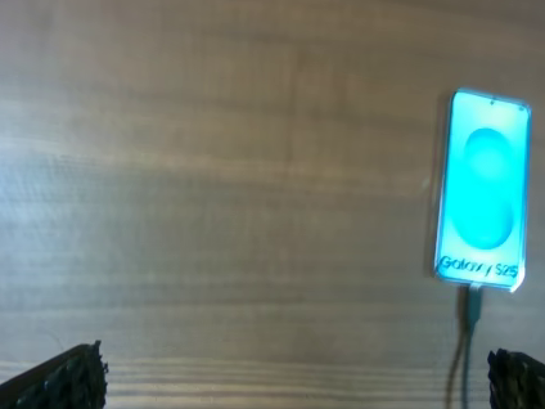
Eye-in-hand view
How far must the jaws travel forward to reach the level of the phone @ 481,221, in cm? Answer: 21.3 centimetres.
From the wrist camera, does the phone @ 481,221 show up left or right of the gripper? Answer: Right.
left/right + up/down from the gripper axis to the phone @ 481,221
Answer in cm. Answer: 13.3 centimetres right, 6.5 centimetres down.
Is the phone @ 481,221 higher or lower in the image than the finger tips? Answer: Higher.
